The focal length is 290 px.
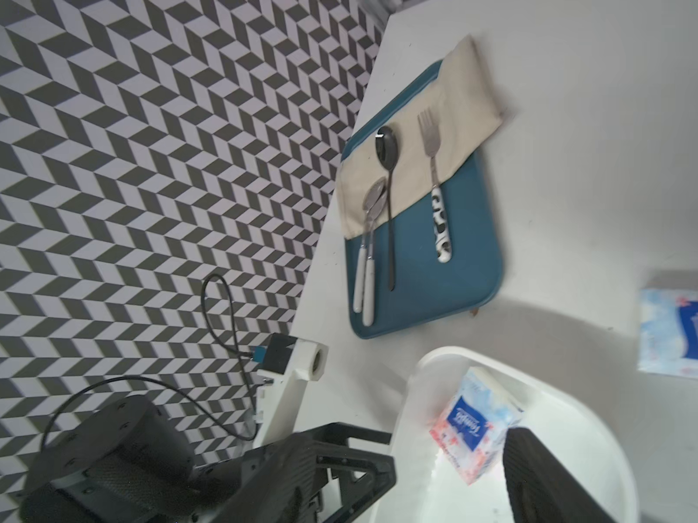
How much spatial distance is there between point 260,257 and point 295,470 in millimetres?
508

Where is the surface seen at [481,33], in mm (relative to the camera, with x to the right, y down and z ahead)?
(162, -258, 347)

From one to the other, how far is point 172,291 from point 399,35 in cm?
53.8

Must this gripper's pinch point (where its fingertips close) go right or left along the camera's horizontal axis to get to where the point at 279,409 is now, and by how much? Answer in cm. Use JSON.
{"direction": "left", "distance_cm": 6.4}

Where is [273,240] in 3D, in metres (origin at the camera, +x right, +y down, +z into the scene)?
(-0.139, -0.035, 0.579)

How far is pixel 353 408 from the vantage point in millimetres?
365

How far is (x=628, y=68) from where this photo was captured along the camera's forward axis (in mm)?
221

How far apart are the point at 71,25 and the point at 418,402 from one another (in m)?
0.538

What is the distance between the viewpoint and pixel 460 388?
23.9 cm

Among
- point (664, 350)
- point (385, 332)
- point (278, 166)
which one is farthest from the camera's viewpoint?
point (278, 166)

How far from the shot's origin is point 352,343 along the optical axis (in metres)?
0.392

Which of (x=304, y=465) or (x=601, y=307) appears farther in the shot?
(x=601, y=307)

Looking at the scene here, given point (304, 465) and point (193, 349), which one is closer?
point (304, 465)

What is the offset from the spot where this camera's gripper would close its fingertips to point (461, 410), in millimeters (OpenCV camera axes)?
(80, 63, 141)

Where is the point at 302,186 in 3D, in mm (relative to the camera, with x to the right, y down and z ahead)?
(-84, -133, 581)

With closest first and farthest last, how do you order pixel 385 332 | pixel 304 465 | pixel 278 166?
1. pixel 304 465
2. pixel 385 332
3. pixel 278 166

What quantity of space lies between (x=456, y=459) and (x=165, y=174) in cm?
50.4

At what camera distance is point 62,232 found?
0.420 metres

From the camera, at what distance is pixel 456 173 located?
32.0 cm

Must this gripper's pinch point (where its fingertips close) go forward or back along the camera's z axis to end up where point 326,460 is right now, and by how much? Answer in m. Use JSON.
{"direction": "forward", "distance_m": 0.093}

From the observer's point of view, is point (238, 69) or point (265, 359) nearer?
point (265, 359)

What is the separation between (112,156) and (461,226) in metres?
0.458

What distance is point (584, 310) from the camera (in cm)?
20.9

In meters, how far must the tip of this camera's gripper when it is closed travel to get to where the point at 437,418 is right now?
0.194

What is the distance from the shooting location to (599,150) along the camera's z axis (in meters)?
0.224

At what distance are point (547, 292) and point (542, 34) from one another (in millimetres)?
250

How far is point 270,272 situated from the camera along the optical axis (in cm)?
59.0
